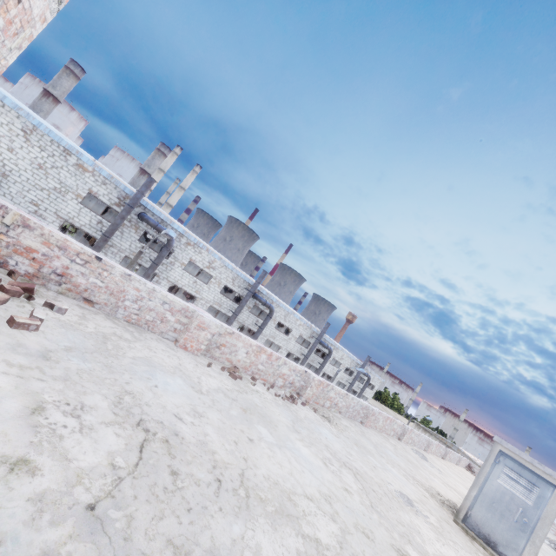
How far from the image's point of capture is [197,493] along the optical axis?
8.01 feet

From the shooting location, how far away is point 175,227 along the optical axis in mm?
23625

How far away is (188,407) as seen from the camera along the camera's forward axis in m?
3.72

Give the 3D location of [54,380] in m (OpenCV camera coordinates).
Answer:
(-2.09, 0.96, 2.60)

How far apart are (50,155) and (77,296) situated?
65.0 feet

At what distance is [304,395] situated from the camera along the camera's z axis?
841cm

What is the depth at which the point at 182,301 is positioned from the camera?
18.6ft

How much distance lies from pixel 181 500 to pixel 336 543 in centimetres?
197

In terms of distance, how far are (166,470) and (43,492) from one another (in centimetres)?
98

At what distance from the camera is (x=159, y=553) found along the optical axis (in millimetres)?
1782

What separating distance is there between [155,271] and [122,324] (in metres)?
20.7

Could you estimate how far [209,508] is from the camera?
238 centimetres

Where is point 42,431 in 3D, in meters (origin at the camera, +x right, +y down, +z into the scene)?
(-1.73, 1.13, 2.04)

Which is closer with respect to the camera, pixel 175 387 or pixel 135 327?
pixel 175 387

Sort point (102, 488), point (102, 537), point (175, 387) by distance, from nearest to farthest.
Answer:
point (102, 537)
point (102, 488)
point (175, 387)

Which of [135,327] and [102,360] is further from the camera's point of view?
[135,327]

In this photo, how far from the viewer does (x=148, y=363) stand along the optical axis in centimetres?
414

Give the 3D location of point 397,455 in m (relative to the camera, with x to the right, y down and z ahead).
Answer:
(4.30, 6.40, 10.02)

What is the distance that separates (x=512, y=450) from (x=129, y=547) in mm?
8658

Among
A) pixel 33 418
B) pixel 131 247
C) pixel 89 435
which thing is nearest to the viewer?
pixel 33 418

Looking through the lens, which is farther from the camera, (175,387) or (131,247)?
(131,247)

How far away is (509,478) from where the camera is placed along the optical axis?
6586 mm

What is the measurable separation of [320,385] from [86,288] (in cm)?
686
